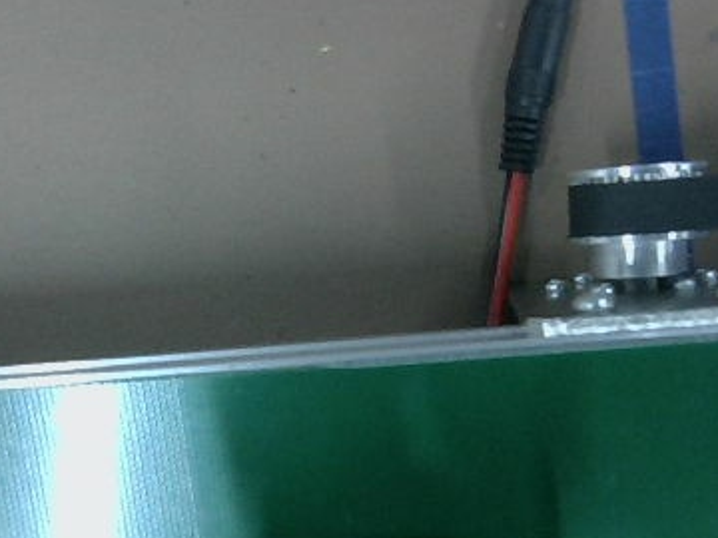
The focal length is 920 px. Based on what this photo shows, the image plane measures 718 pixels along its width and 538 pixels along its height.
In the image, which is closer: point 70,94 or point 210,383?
point 210,383

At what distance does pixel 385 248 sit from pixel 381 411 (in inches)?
2.84

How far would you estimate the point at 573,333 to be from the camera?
0.148m

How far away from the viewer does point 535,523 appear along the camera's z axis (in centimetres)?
15.4

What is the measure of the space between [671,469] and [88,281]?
144mm

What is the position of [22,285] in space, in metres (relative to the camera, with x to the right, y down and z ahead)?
(-0.082, 0.004, 0.229)

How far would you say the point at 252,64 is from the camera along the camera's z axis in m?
0.222

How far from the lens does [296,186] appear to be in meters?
0.222

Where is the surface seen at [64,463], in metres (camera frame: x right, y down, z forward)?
(-0.051, 0.034, 0.161)

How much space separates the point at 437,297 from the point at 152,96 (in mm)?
83

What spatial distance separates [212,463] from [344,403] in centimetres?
2.5

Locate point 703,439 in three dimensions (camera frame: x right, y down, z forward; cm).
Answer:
(5.8, 2.8, 15.0)

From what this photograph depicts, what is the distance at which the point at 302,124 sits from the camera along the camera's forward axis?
221 millimetres

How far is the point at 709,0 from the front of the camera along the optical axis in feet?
0.694

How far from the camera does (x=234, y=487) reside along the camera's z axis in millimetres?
159

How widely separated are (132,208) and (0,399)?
0.246ft

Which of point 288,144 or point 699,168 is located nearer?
point 699,168

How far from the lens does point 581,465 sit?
0.153 m

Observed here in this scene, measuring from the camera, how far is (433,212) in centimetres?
22.0

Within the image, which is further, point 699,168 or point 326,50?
point 326,50
